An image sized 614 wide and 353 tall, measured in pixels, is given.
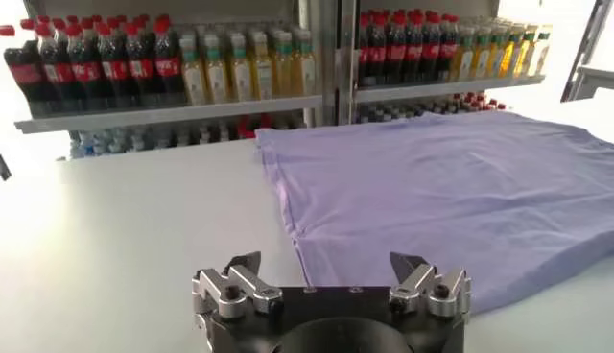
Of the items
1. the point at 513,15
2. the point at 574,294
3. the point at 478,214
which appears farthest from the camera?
the point at 513,15

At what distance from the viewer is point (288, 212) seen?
13.98 inches

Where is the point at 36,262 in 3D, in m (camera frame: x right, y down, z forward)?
(-0.254, 0.077, 0.290)

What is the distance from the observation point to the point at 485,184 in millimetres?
408

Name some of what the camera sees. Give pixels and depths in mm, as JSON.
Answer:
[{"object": "shirt", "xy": [441, 181], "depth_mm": 417}]

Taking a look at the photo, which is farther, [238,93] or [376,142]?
[238,93]

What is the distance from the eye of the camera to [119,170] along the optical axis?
45.0 centimetres

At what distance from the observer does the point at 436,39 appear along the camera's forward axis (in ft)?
3.639

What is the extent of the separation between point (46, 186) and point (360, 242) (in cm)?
41.2

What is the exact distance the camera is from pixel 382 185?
41.0cm

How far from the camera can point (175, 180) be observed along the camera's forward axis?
0.425 m

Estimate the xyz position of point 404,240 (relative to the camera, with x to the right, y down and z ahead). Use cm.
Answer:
(9.4, 6.0, 31.2)

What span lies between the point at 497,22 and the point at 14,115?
1745 mm

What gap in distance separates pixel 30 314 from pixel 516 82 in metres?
1.549

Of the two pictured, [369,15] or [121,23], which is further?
[369,15]

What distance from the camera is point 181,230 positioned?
331 millimetres

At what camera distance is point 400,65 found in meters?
1.120

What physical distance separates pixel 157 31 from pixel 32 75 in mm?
340
